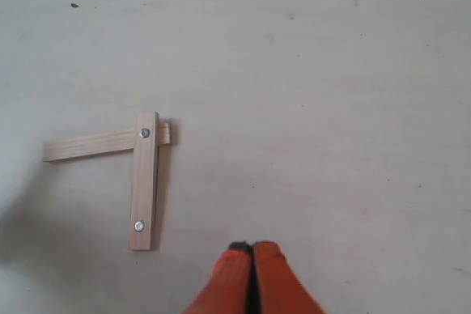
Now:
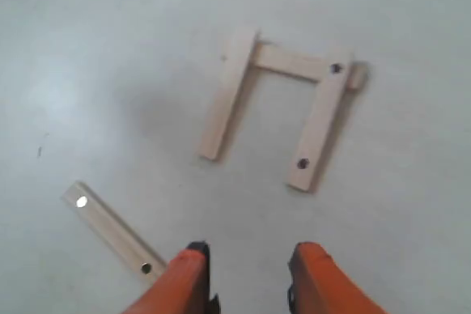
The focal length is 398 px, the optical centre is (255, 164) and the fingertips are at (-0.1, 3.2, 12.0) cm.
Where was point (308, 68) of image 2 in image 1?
[124, 141]
